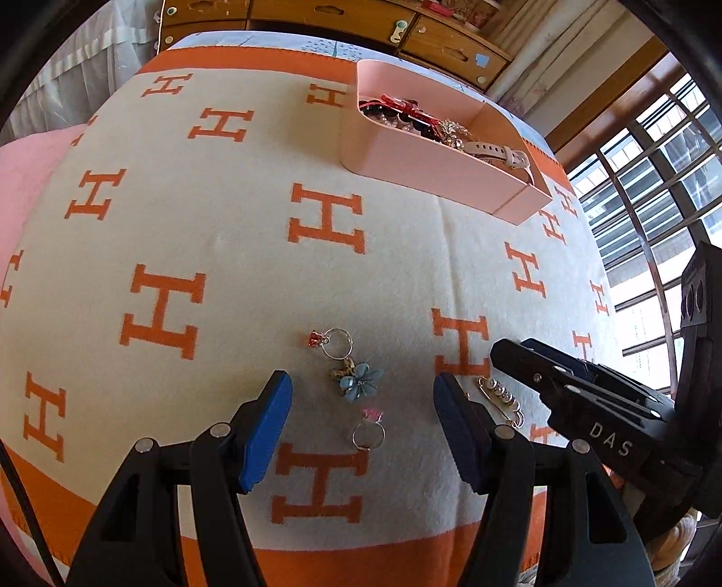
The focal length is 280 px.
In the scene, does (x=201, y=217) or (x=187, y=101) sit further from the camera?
(x=187, y=101)

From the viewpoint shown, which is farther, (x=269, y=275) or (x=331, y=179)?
(x=331, y=179)

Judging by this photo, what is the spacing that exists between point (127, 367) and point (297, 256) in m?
0.111

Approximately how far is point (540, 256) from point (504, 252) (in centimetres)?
6.0

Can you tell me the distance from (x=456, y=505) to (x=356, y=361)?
11.2 cm

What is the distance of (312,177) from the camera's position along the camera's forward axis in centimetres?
16.8

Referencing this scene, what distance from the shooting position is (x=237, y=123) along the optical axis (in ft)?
0.540

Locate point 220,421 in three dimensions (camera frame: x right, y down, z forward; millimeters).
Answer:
(-65, 53, 110)

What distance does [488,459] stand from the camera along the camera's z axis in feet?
0.213

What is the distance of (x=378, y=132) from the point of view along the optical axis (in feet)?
0.472

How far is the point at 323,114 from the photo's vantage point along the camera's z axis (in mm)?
194

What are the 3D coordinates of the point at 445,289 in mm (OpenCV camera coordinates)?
(55, -11, 173)

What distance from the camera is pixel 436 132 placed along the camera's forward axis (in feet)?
0.653

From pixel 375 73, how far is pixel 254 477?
300 millimetres

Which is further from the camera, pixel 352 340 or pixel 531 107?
pixel 531 107

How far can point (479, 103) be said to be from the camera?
0.216m

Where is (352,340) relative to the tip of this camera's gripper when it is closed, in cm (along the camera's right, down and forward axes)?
(-0.3, -1.7, 1.2)

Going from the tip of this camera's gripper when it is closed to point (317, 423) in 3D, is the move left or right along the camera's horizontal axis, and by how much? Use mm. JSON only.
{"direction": "left", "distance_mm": 20}

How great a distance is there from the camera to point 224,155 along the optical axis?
0.501 feet

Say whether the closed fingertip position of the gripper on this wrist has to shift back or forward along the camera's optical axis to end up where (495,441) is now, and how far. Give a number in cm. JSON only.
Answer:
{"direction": "back", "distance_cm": 6.1}

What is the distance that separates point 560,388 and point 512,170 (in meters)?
0.168

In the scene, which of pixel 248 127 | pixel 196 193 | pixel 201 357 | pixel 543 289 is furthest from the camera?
pixel 543 289

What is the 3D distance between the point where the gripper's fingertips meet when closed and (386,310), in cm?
4.3

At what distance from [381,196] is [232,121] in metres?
0.134

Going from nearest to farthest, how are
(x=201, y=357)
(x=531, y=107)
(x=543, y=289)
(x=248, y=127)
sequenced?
(x=201, y=357), (x=248, y=127), (x=543, y=289), (x=531, y=107)

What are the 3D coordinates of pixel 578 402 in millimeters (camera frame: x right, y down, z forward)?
(94, 41, 86)

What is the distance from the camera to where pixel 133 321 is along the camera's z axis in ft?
0.353
